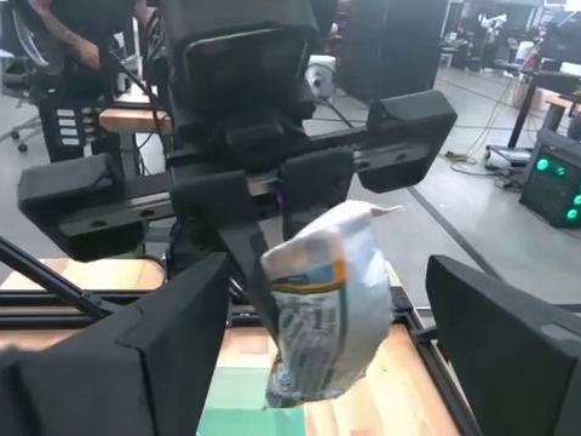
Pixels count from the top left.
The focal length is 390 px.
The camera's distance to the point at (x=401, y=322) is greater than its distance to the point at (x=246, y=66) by 53 centimetres.
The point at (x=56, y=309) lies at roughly 63 centimetres from the camera.
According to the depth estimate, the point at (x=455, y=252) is 257 centimetres from the camera.
